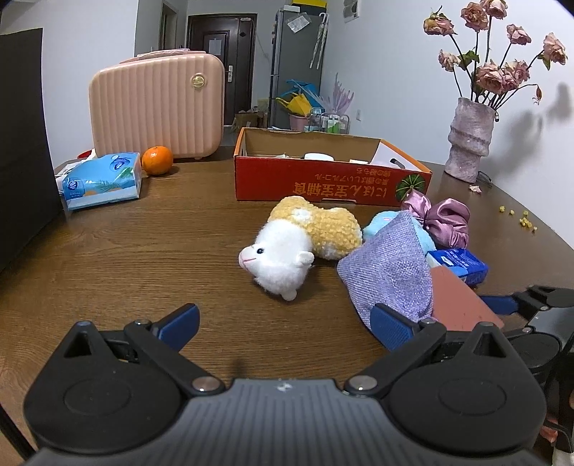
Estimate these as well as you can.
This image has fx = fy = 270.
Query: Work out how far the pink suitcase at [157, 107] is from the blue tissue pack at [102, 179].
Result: Roughly 21.1 centimetres.
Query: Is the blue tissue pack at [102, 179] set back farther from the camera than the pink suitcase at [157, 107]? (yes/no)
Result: No.
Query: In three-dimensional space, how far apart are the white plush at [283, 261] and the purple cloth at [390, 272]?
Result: Roughly 9.0 centimetres.
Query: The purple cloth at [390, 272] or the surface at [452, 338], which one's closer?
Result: The surface at [452, 338].
